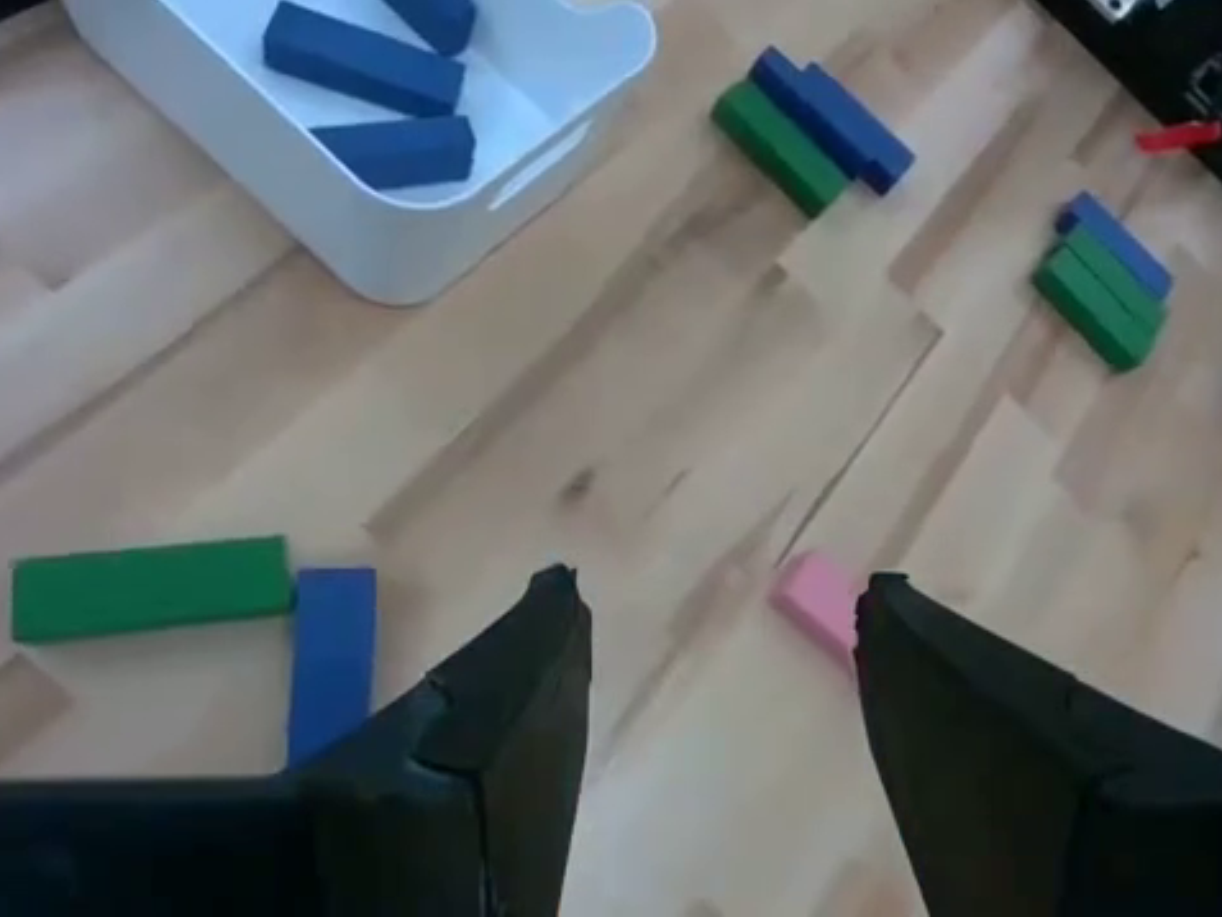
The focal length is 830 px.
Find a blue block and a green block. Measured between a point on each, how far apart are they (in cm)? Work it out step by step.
Blue block: at (331, 664), depth ≈ 26.4 cm
Green block: at (88, 595), depth ≈ 24.7 cm
Difference in the image plane ≈ 7.2 cm
Depth difference = 26.4 − 24.7 = 1.7 cm
Straight-line distance = √(difference in the image plane² + depth difference²) = √(7.2² + 1.7²) = 7.4 cm
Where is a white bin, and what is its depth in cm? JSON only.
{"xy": [554, 57], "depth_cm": 34.3}
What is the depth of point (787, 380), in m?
0.377
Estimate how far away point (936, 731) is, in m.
0.080
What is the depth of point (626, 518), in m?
0.330
